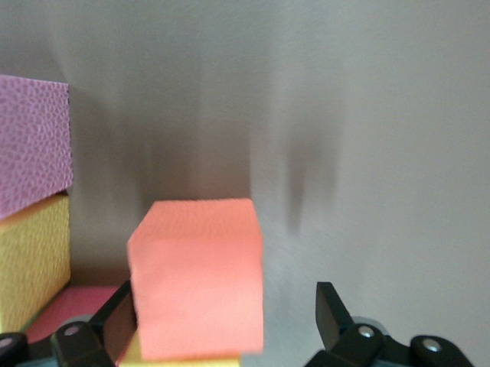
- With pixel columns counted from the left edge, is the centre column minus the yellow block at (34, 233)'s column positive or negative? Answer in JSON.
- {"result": "positive"}
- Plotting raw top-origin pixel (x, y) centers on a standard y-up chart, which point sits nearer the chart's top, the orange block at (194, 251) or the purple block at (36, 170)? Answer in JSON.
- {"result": "the orange block"}
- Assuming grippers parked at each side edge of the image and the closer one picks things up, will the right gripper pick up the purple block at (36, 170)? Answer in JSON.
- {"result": "no"}
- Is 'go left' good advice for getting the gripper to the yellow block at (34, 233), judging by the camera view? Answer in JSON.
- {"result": "yes"}
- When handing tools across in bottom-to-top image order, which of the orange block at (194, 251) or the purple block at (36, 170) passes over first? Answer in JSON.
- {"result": "the orange block"}
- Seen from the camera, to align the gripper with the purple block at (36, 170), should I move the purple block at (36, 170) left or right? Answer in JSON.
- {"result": "right"}
